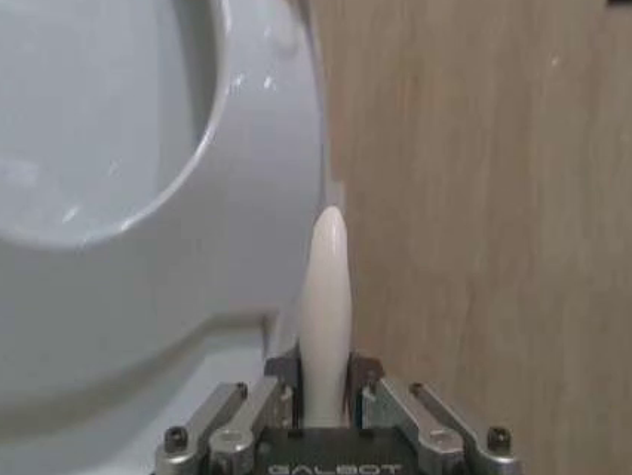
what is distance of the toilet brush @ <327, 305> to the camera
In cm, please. I'd say 17.9 centimeters.
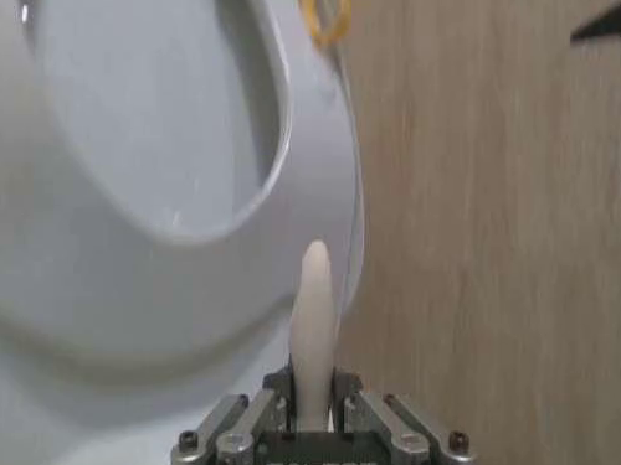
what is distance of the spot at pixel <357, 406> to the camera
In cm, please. I'd say 15.9 centimeters.
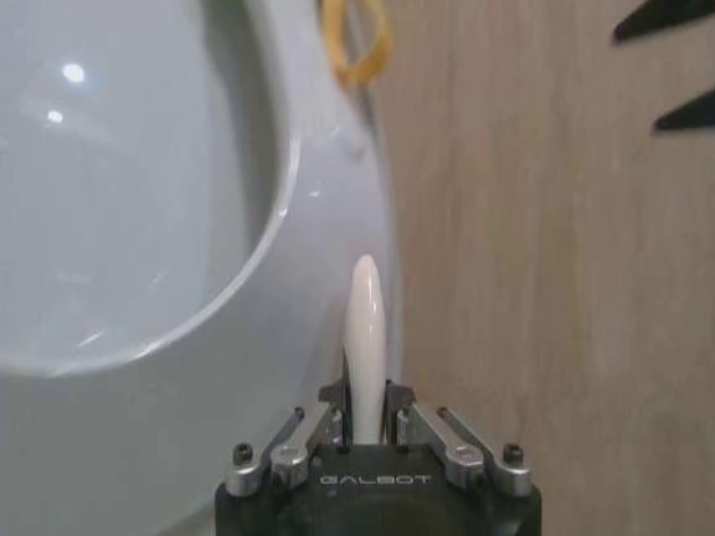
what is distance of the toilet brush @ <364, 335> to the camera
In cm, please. I'd say 18.8 centimeters.
